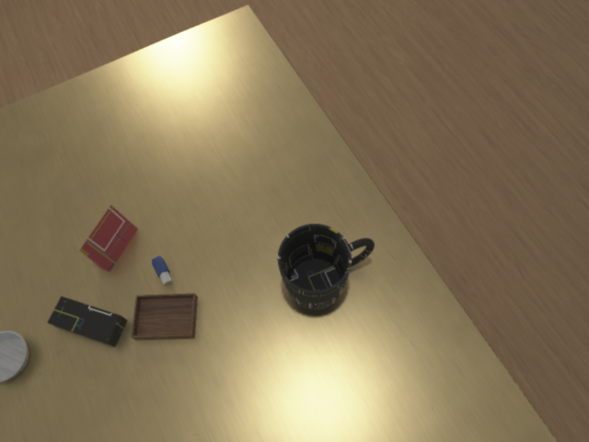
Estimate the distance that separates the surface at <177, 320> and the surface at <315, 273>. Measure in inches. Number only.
7.7
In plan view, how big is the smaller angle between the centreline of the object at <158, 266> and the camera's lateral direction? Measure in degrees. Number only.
60
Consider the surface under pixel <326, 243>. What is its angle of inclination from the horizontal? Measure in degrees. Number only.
87
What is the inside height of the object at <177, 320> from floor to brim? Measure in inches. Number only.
0.6
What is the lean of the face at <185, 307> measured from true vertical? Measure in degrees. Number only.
90
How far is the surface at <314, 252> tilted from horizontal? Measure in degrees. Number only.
84
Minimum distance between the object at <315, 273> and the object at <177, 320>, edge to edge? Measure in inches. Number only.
4.8
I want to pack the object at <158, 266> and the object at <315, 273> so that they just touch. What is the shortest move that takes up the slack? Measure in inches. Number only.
6.2
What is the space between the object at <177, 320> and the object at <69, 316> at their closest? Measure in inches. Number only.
0.5
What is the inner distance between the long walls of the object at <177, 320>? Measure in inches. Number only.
2.0
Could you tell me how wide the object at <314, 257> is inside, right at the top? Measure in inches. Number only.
3.2
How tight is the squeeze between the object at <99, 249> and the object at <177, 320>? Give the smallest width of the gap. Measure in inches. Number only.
2.4
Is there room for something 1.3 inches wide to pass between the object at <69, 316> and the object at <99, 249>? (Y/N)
Y.
